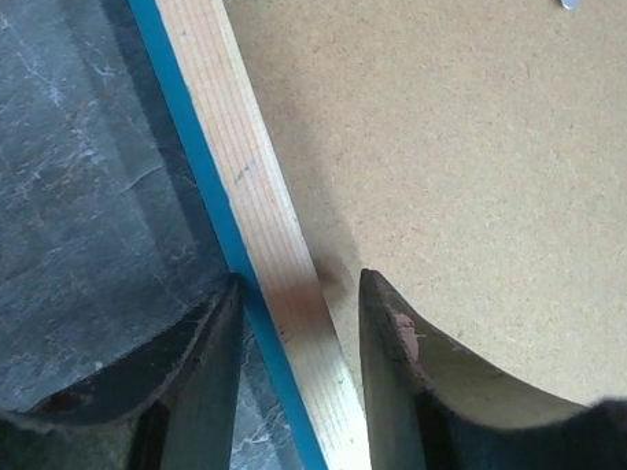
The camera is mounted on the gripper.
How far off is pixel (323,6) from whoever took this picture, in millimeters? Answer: The distance between the lens and pixel (323,6) is 145 millimeters.
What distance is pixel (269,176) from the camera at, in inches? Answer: From the lens, pixel (269,176) is about 5.3 inches away.
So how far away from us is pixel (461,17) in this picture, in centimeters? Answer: The camera sees pixel (461,17) at a depth of 16.4 centimeters.
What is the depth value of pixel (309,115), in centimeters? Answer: The camera is separated from pixel (309,115) by 14.7 centimeters.
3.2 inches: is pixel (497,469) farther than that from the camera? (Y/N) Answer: N
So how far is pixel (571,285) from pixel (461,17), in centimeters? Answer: The 3D distance between pixel (571,285) and pixel (461,17) comes to 9.3 centimeters.
